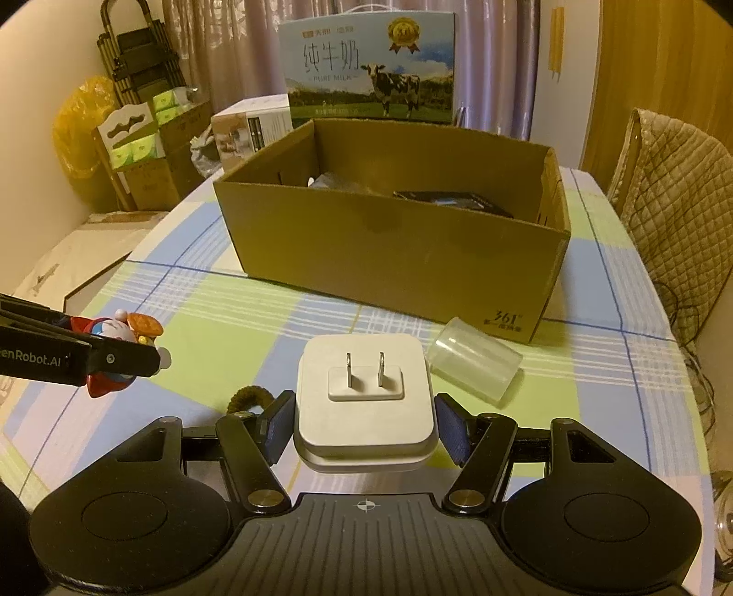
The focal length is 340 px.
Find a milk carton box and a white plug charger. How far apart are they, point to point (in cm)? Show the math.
Milk carton box: at (371, 69), depth ≈ 41.0 cm
White plug charger: at (364, 404), depth ≈ 11.8 cm
Offset across the image ≈ 39.8 cm
Depth offset = 41.0 - 11.8 = 29.2 cm
Total distance = sqrt(offset across the image^2 + depth offset^2) = sqrt(39.8^2 + 29.2^2) = 49.4 cm
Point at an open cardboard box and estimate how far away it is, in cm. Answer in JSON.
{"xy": [394, 257], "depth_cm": 28.8}
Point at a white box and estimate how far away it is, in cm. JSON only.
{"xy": [250, 131], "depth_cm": 54.2}
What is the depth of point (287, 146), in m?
0.39
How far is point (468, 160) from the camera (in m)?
0.39
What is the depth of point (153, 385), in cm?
29.4
